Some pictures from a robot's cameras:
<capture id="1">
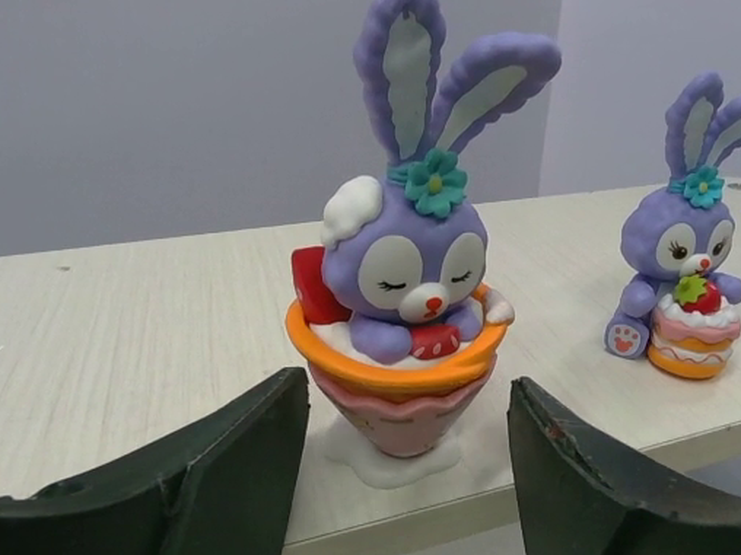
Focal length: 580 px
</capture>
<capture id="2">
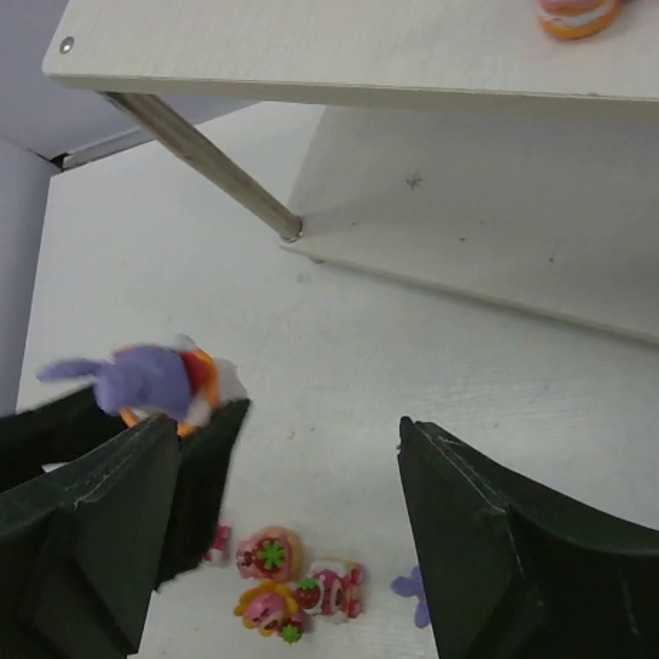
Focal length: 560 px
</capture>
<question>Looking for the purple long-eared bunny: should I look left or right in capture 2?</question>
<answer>left</answer>
